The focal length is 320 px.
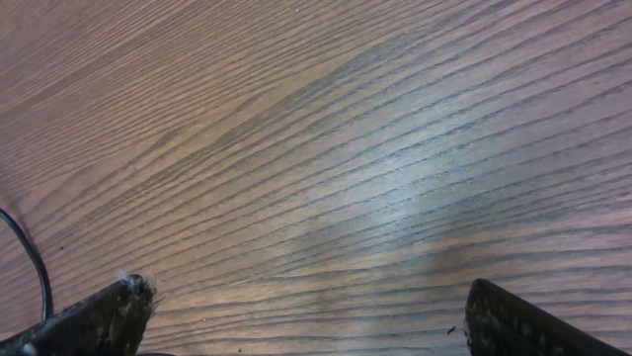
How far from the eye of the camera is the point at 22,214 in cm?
29.2

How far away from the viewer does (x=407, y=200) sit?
0.178 metres

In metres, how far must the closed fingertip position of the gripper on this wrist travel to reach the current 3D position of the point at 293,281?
0.105

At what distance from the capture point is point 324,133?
199mm

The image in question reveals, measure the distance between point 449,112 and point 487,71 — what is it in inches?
1.12

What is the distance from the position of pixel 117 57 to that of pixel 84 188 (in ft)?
0.375

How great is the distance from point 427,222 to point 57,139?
12.58 inches

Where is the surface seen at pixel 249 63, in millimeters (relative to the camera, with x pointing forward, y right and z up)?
(224, -45, 79)

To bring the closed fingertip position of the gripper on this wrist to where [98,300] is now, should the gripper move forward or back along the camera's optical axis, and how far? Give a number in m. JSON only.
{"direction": "back", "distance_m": 0.019}

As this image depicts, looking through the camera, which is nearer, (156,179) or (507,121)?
(507,121)

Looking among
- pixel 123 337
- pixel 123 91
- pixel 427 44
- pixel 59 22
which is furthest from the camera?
pixel 59 22

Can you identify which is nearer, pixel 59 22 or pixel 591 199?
pixel 591 199

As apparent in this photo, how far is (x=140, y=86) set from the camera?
0.258m

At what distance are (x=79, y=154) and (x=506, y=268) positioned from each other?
32.6cm

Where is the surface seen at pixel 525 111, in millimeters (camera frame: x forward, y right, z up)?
(163, 109, 33)

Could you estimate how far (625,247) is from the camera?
0.469 ft

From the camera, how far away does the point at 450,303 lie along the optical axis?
164 millimetres

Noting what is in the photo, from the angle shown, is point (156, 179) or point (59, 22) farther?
point (59, 22)

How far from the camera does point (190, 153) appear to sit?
233 mm

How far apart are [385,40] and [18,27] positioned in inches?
14.92

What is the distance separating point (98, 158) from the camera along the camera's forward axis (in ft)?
0.873

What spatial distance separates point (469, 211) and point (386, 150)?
0.178ft

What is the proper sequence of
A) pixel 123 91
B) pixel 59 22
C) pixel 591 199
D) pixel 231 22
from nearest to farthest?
1. pixel 591 199
2. pixel 231 22
3. pixel 123 91
4. pixel 59 22

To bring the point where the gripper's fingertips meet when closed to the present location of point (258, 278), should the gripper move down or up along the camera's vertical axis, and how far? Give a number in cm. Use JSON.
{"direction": "down", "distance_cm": 3.0}

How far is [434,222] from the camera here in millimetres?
172

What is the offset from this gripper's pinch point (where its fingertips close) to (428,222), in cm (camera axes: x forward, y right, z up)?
(7.8, 6.2, 1.0)

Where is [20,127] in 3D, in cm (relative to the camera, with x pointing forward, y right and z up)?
(30.8, -28.5, 4.8)
